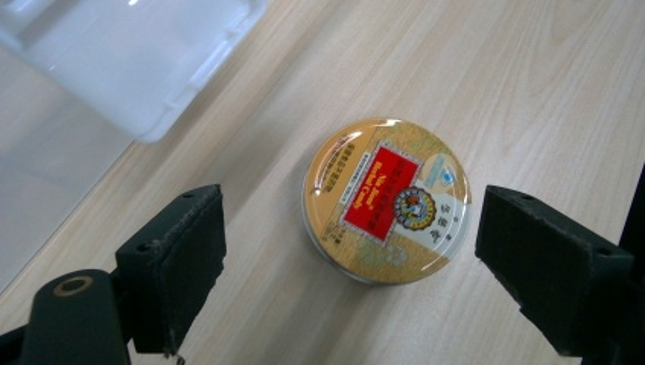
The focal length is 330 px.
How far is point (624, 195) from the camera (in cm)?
17.2
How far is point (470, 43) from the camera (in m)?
0.191
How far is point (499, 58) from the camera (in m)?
0.190
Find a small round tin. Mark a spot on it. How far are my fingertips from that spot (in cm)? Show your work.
Where the fingertips would meet: pixel (350, 204), depth ~ 11.4 cm
Small round tin: pixel (385, 199), depth ~ 13.6 cm
Forward = object depth - fingertip depth = 13.6 - 11.4 = 2.2 cm
Right of the fingertips ~ 1.6 cm
Down from the fingertips ~ 0.0 cm
Straight-line distance = sqrt(forward**2 + right**2 + down**2) = sqrt(2.2**2 + 1.6**2 + 0.0**2) = 2.7 cm
